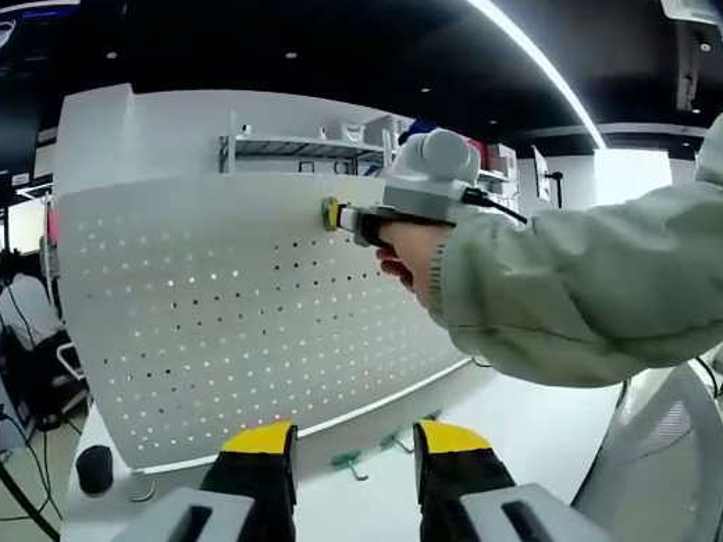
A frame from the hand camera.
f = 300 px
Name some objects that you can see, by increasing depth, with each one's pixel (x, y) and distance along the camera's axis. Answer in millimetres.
- white pegboard: [200, 311], 301 mm
- black monitor: [540, 163], 1721 mm
- metal shelf rack: [232, 148], 1904 mm

